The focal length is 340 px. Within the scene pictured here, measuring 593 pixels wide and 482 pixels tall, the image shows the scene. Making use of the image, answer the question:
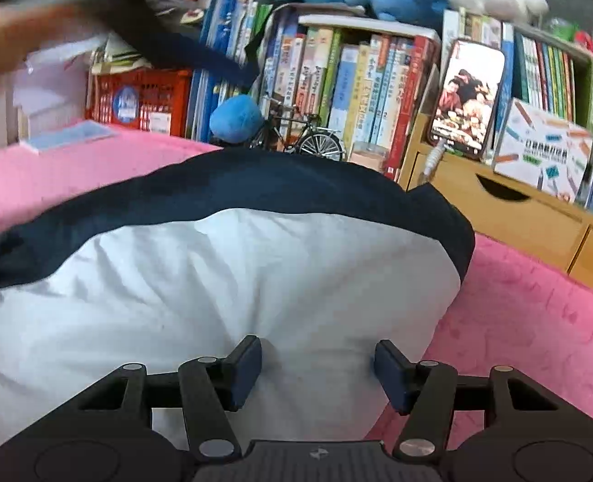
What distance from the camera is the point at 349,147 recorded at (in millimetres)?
477

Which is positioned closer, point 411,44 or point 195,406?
point 195,406

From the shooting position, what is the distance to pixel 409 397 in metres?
0.08

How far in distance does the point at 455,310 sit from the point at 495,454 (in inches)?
8.33

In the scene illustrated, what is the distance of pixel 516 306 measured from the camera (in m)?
0.25

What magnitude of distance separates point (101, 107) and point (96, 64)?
11.5 centimetres

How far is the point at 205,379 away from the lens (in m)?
0.08

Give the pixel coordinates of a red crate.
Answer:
[142,99]

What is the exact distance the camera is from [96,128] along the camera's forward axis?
1.978 feet

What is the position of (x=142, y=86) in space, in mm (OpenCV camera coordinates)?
(-295, -296, 549)

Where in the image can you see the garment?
(201, 299)

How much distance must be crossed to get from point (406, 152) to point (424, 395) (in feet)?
1.27

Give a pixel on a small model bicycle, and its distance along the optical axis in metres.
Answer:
[307, 135], 0.488 metres

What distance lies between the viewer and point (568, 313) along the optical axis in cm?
24.9

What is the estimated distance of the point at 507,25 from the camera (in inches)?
12.87

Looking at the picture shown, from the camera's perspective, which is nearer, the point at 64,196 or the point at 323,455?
the point at 323,455

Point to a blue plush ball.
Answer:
[238, 116]

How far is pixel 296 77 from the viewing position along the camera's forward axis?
468 mm

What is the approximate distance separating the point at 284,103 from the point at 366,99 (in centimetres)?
12.3

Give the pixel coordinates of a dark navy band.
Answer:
(238, 185)

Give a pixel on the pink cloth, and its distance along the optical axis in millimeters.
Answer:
(553,336), 217 millimeters

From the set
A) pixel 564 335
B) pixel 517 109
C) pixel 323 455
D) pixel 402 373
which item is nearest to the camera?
pixel 323 455

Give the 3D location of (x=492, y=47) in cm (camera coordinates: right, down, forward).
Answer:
(25.7, -26.8, 34.4)
